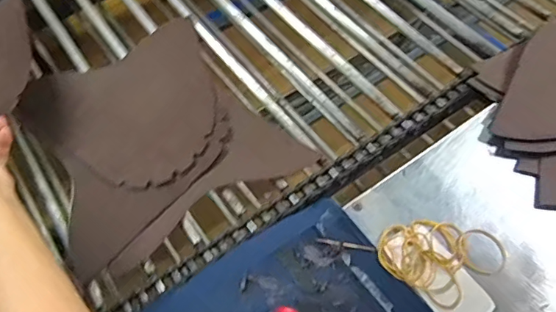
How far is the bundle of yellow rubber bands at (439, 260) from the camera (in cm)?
47.6
